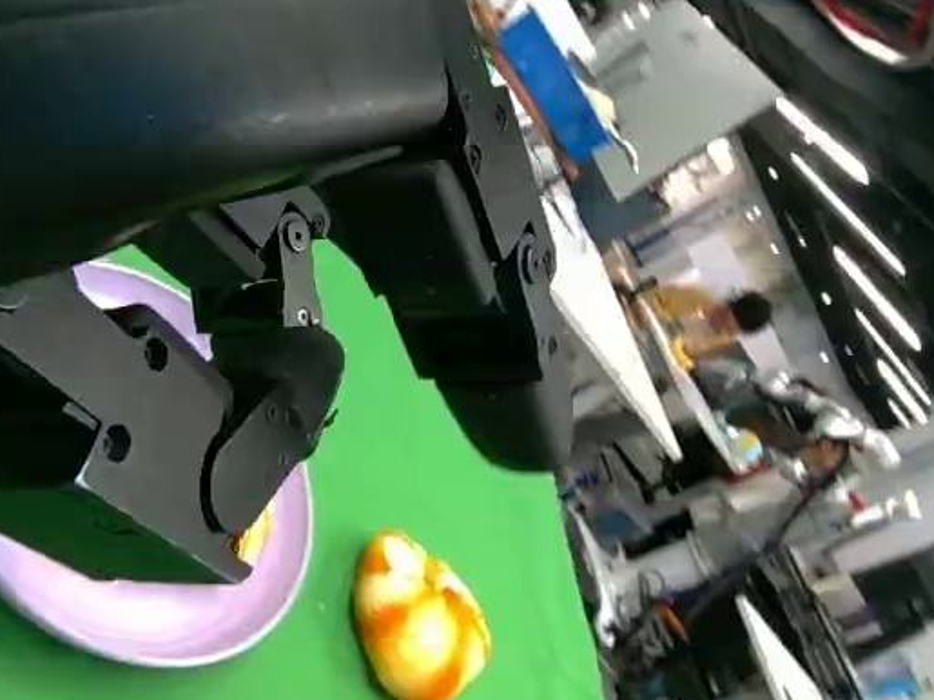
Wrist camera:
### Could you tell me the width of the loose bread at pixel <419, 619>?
~92 millimeters.

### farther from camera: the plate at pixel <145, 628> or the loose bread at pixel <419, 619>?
The loose bread.

